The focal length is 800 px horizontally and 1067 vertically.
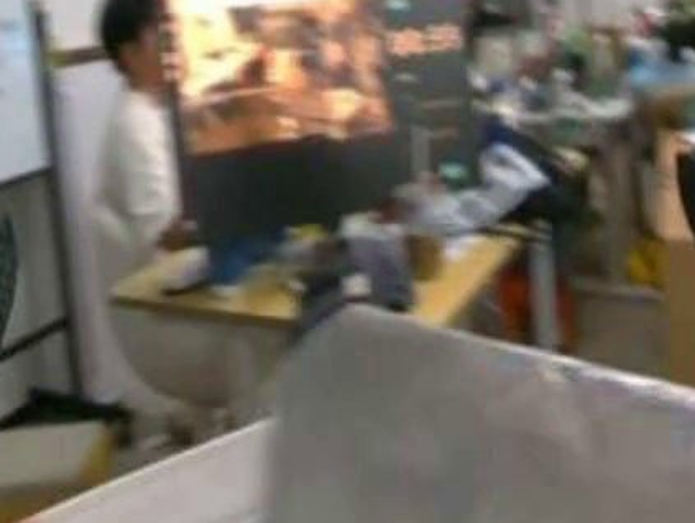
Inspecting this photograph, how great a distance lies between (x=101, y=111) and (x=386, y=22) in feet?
5.858

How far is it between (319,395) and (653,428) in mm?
151

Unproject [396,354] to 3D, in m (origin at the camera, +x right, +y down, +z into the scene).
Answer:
(0.021, 0.032, 0.387)

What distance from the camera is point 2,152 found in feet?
8.666

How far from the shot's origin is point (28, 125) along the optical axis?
2731 mm

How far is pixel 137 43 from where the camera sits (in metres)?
2.170

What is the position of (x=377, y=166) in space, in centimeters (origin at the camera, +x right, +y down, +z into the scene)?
(5.0, -13.4, 150.3)

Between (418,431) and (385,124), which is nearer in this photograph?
(418,431)

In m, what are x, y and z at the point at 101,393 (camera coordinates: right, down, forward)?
(-0.962, 0.383, 3.083)

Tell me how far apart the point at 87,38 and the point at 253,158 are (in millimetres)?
1804

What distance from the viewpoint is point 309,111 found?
4.752ft

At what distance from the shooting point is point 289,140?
144.6cm

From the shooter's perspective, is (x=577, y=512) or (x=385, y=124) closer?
(x=577, y=512)

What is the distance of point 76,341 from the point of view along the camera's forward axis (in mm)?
3051

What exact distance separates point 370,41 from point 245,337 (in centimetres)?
47.7

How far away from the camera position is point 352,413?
1.289ft

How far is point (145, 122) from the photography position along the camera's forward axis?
2.147 meters

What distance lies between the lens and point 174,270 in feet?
5.296

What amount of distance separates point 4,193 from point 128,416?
2.502 ft

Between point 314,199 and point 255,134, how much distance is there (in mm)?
144

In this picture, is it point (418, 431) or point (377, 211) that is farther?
point (377, 211)
